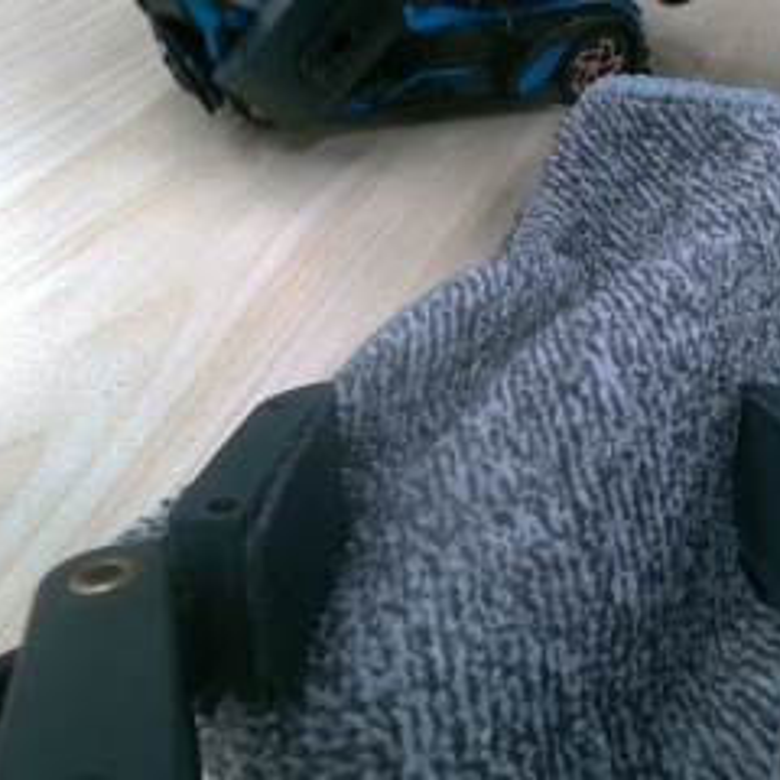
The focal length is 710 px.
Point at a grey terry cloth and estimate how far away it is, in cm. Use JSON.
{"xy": [550, 641], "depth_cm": 7.8}
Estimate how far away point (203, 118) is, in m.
0.189
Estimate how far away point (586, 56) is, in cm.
19.3
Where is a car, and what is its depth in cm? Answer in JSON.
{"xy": [307, 63], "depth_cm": 15.5}
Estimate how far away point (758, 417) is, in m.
0.090
